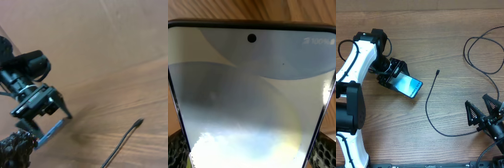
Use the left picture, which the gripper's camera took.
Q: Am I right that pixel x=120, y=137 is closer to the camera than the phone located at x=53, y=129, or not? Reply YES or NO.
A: NO
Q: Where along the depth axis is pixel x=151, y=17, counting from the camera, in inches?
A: Estimated at 20.1 inches.
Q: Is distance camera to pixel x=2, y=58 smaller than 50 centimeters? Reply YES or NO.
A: YES
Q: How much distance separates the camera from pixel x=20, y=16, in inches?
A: That's 33.5 inches.
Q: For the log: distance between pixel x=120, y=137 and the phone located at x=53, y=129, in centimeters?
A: roughly 15.8 centimeters
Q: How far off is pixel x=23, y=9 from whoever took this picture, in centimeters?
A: It's about 81.1 centimeters away.
